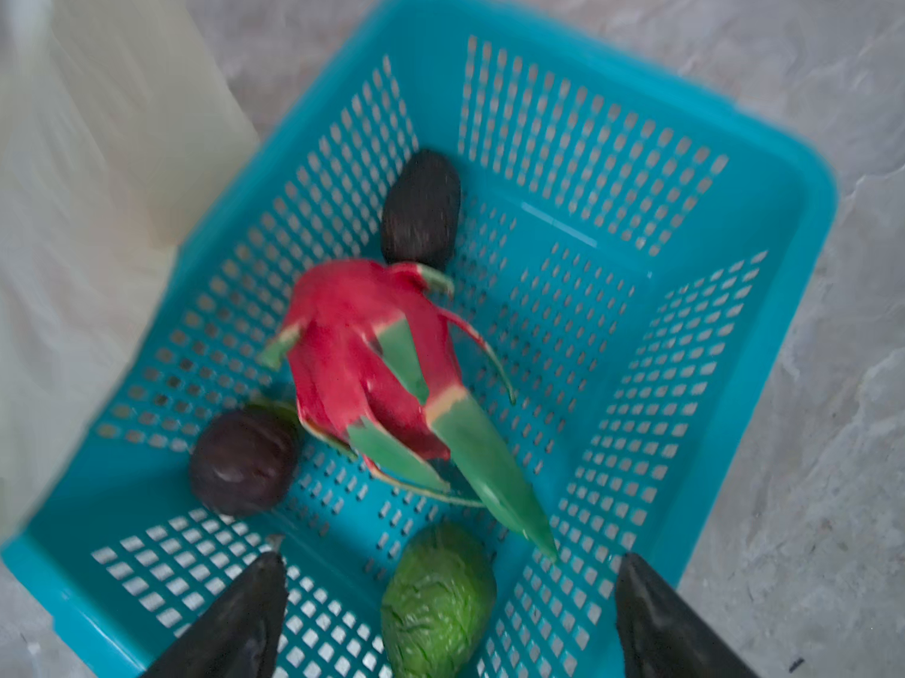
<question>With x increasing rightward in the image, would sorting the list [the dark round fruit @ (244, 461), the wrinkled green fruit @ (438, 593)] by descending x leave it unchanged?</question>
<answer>No.</answer>
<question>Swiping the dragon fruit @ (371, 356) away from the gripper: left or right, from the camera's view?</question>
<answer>Left.</answer>
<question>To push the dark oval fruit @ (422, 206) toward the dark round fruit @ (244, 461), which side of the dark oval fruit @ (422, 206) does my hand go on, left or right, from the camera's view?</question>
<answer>Right.</answer>
